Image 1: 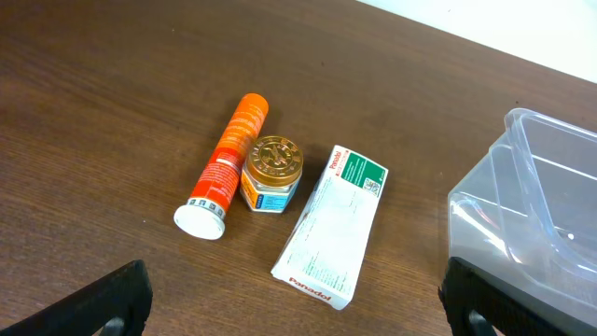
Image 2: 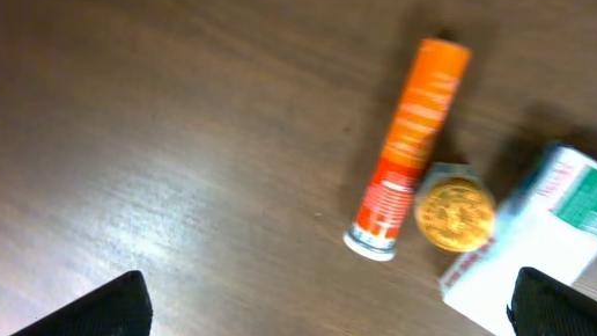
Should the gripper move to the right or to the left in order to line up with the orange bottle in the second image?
right
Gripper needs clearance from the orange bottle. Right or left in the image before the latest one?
right
